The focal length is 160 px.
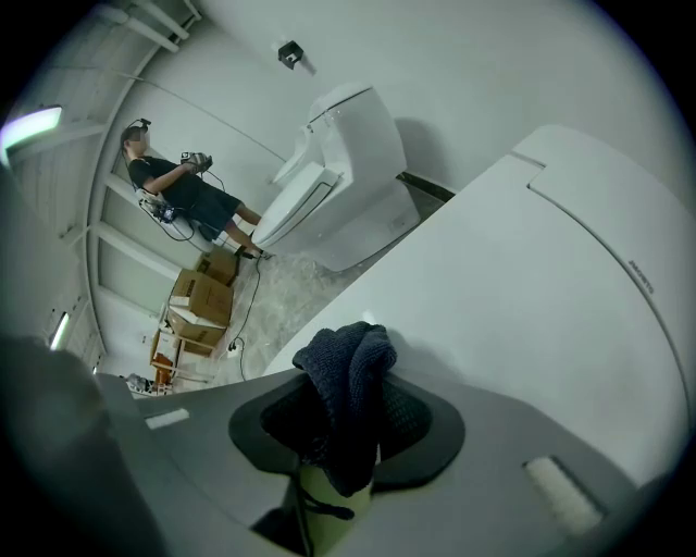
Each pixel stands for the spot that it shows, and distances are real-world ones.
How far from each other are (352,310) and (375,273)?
0.144 ft

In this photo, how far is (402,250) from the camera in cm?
15.6

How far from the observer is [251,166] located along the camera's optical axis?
1.67 meters

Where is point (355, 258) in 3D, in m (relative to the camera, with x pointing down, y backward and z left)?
(-0.123, -0.838, -0.039)

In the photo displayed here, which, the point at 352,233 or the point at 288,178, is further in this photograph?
the point at 288,178

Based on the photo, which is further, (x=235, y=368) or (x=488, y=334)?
(x=235, y=368)

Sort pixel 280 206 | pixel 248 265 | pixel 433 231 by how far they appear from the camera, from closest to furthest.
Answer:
1. pixel 433 231
2. pixel 280 206
3. pixel 248 265

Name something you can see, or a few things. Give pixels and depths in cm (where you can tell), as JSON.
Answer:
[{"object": "cloth", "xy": [348, 386], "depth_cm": 8.3}, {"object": "green brush", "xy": [326, 506]}]

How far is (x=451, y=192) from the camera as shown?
60.7cm

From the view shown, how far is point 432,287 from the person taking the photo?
12.3 centimetres

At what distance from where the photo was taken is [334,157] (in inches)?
22.94

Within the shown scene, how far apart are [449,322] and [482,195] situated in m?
0.13

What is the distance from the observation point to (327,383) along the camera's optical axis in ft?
0.26

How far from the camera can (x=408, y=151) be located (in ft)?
2.15

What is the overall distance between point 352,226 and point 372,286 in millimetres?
599

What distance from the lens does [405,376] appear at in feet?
0.27

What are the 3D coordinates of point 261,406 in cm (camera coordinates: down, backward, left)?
(5.1, -5.3, 3.5)

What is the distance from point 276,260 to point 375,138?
131.3cm
